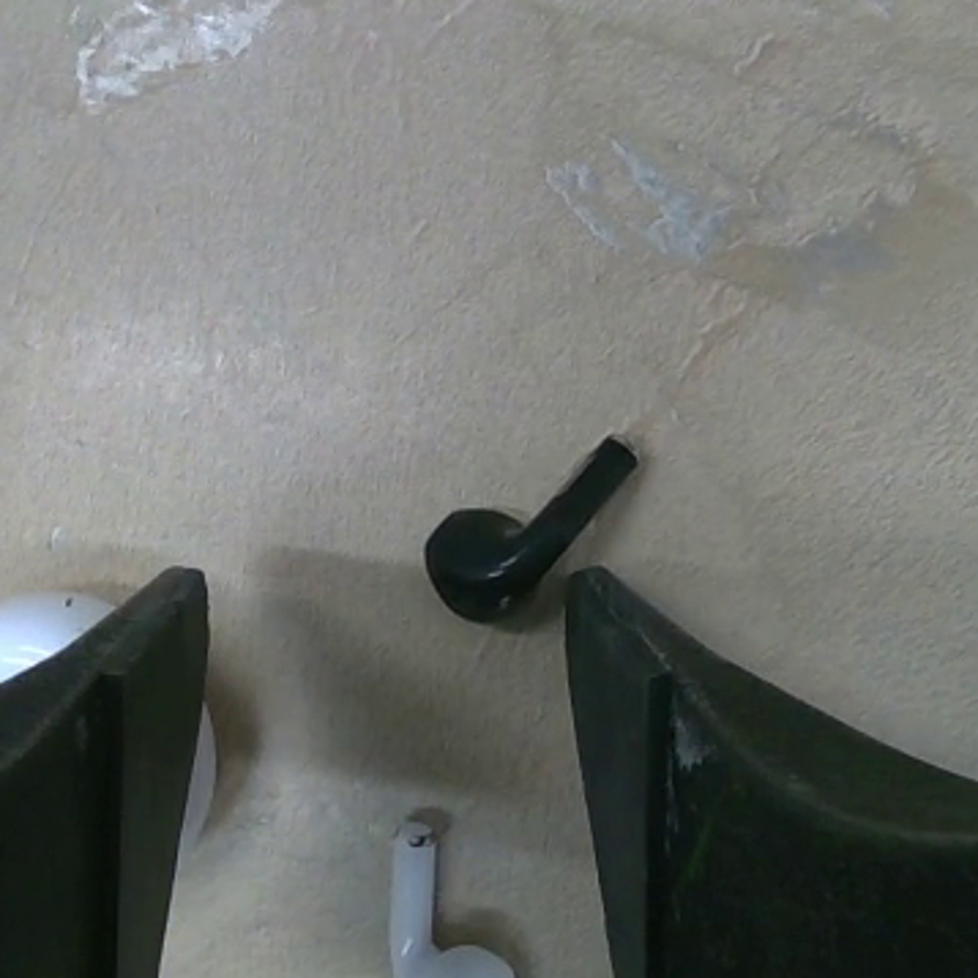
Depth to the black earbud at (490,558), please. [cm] 15.4 centimetres
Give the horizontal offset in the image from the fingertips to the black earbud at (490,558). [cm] right by 1.5 centimetres
